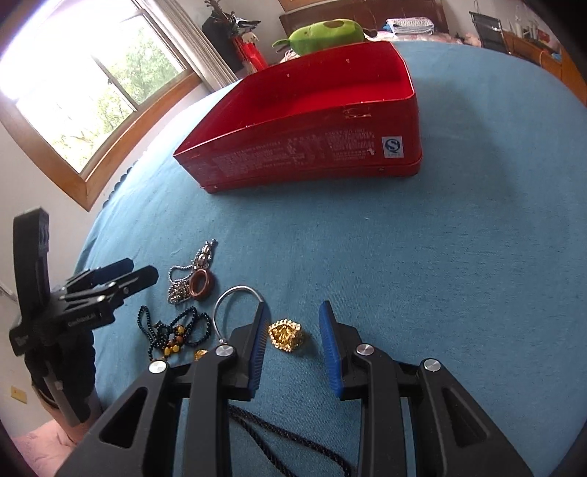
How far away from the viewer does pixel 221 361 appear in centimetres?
7.0

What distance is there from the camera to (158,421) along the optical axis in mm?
43

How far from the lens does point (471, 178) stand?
0.13 metres

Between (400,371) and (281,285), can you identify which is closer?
(400,371)

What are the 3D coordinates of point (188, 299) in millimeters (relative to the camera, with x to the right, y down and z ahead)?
(-97, 45, 190)

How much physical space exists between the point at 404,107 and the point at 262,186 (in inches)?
6.05

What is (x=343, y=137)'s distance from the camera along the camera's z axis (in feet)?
0.47

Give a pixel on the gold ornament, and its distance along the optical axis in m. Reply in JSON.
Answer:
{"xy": [285, 336], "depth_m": 0.134}

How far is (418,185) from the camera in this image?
0.490 feet

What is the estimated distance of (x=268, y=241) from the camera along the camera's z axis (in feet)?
0.60

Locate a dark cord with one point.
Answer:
[294,440]

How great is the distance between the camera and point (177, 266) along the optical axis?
0.704 ft

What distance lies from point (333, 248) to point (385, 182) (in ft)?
0.23

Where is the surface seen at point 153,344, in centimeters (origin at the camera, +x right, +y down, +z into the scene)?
(-13.6, 9.1, 17.5)

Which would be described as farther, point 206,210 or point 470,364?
point 206,210

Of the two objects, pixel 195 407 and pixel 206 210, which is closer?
pixel 195 407

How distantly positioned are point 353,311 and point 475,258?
0.09 m

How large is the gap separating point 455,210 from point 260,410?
18.9 centimetres

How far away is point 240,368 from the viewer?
7.2 centimetres
